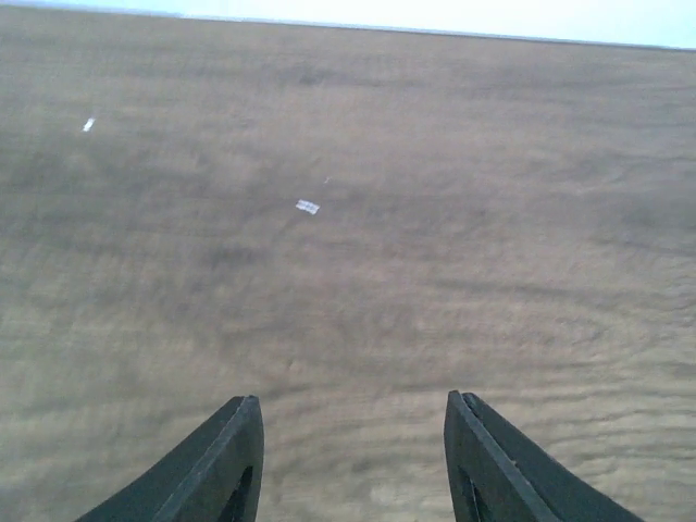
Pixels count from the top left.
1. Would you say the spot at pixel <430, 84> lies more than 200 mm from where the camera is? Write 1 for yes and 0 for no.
1
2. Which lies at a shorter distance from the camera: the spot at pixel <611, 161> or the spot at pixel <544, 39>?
The spot at pixel <611, 161>
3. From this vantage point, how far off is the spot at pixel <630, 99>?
399 mm
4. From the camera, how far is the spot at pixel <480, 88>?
389 mm
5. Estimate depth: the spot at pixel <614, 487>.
211 mm
